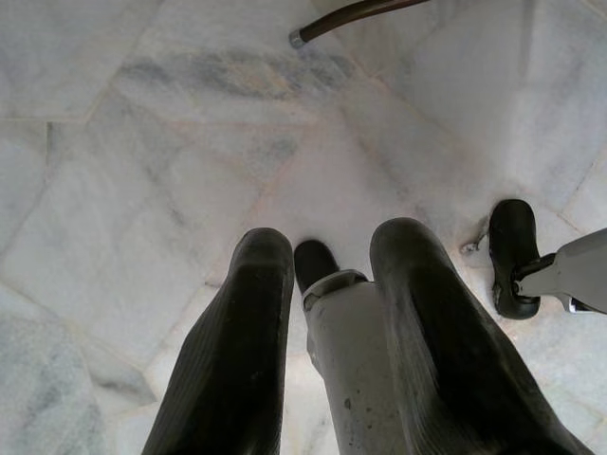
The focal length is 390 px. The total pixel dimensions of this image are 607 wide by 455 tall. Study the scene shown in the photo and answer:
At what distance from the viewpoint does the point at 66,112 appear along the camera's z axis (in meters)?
0.642

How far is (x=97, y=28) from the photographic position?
0.636m

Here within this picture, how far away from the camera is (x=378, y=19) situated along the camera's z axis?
618 mm

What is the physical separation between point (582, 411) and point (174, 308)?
70.7 cm

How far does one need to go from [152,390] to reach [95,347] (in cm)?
12.2

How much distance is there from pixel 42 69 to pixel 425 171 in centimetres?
66.5

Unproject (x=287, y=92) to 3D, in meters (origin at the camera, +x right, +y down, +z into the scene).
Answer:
(-0.031, -0.223, 0.629)

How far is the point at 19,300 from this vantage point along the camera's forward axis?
25.76 inches

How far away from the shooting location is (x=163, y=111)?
25.17 inches

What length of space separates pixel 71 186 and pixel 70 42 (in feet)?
0.794

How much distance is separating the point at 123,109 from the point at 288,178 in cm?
30.2

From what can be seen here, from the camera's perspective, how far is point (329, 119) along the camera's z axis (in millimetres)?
627

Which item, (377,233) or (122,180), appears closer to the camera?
(377,233)

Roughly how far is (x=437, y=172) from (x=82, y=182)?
0.595 meters

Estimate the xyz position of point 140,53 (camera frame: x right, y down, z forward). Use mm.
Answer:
(-277, -291, 635)

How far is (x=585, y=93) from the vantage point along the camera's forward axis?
61.4cm

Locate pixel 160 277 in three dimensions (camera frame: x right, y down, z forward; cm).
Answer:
(-24.6, 8.3, 64.4)

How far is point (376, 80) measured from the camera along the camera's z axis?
2.038ft

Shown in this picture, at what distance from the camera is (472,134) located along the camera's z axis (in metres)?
0.621

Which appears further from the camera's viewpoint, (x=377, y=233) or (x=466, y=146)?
(x=466, y=146)
